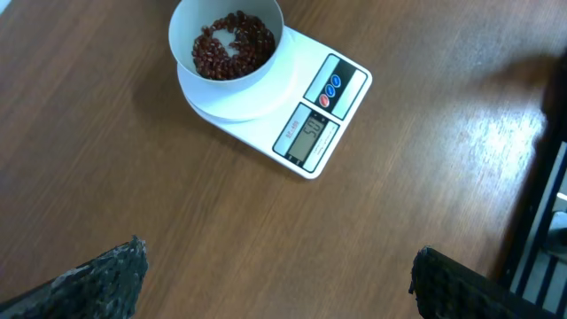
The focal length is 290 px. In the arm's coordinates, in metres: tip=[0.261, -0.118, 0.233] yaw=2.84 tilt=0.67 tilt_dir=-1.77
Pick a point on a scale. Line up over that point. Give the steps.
Scale: at (288, 115)
Where the gripper would land: (300, 233)
Error right in the image ≈ -0.013 m
Error up in the image ≈ 0.135 m
Image right, in the arm's axes = (cos(yaw), sin(yaw)) = (cos(2.84), sin(2.84)) = (-0.955, 0.297)
Image up, in the arm's axes = (-sin(yaw), cos(yaw)) = (-0.297, -0.955)
Move = error right · image right + error up · image up = -0.013 · (-0.955, 0.297) + 0.135 · (-0.297, -0.955) = (-0.028, -0.133) m
Goal = tip + move = (0.261, -0.118) + (-0.028, -0.133) = (0.233, -0.251) m
Distance to move = √((-0.028)² + (-0.133)²) = 0.136 m
Already lined up (within 0.02 m)? 0.136 ≥ 0.02, so no
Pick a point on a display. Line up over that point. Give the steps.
Display: at (307, 136)
Where the gripper would land: (300, 233)
Error right in the image ≈ 0.010 m
Error up in the image ≈ 0.111 m
Image right, in the arm's axes = (cos(yaw), sin(yaw)) = (cos(2.84), sin(2.84)) = (-0.955, 0.297)
Image up, in the arm's axes = (-sin(yaw), cos(yaw)) = (-0.297, -0.955)
Move = error right · image right + error up · image up = 0.010 · (-0.955, 0.297) + 0.111 · (-0.297, -0.955) = (-0.043, -0.103) m
Goal = tip + move = (0.261, -0.118) + (-0.043, -0.103) = (0.218, -0.221) m
Distance to move = √((-0.043)² + (-0.103)²) = 0.112 m
Already lined up (within 0.02 m)? 0.112 ≥ 0.02, so no
